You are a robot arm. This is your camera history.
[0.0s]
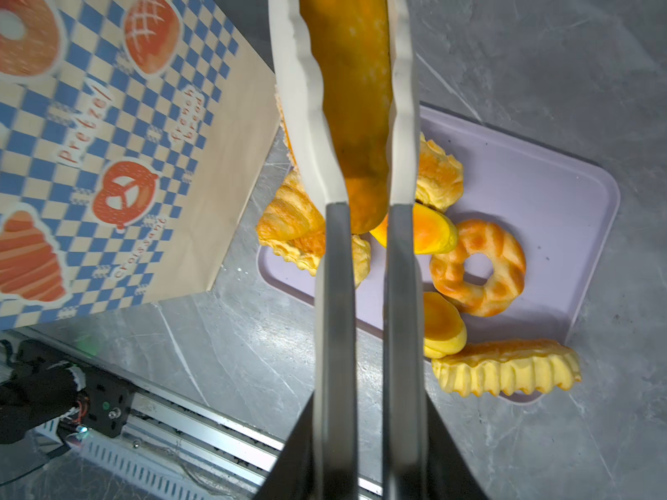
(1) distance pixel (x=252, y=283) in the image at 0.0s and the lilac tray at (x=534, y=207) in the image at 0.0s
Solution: Looks like 368 millimeters.
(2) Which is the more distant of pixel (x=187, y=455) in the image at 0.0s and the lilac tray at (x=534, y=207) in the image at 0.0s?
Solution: Pixel (x=187, y=455) in the image at 0.0s.
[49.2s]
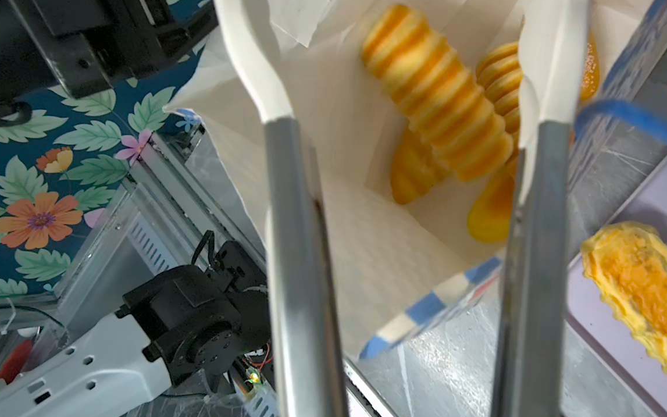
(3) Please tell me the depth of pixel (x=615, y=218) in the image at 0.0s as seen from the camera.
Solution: I'd say 282 millimeters.
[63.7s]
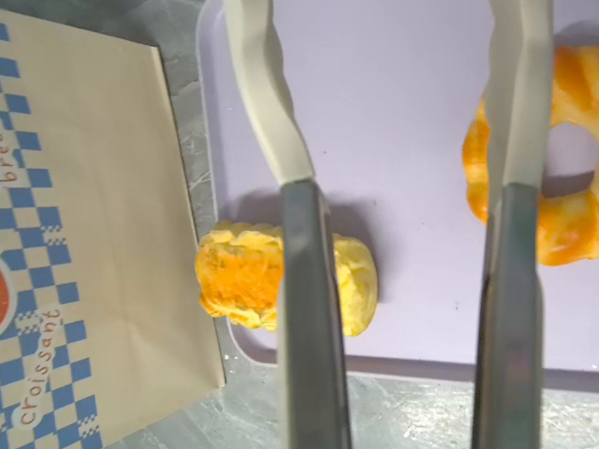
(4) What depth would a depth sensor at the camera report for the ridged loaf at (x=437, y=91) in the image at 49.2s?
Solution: The depth is 248 millimeters.
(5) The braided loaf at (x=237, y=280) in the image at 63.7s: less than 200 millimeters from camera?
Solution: No
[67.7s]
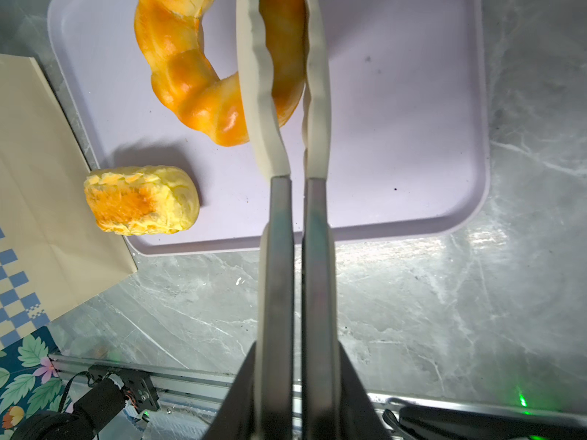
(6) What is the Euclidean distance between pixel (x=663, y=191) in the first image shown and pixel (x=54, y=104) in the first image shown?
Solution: That's roughly 548 millimeters.
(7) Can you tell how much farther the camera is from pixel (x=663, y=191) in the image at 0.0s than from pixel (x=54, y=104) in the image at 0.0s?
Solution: Roughly 75 millimeters farther from the camera.
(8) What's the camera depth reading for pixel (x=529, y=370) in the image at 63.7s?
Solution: The camera is 56 millimeters from pixel (x=529, y=370) in the image at 63.7s.
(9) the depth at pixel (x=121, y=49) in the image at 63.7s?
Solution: Maybe 401 millimeters.
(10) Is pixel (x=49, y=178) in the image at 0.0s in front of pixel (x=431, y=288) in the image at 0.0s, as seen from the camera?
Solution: Yes
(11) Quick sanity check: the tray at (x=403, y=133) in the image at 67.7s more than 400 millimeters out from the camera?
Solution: No
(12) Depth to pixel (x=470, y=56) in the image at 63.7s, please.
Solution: Maybe 242 millimeters.
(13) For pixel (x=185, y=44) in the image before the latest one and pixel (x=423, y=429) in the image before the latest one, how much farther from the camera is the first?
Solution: Pixel (x=185, y=44) in the image before the latest one sits 127 millimeters further back.
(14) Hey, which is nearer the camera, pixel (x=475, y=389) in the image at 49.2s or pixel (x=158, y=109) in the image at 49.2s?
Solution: I'd say pixel (x=475, y=389) in the image at 49.2s.
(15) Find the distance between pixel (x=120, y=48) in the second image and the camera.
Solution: Depth: 172 millimeters.
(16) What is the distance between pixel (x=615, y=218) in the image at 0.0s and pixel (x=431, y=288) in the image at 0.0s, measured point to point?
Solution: It's about 221 millimeters.
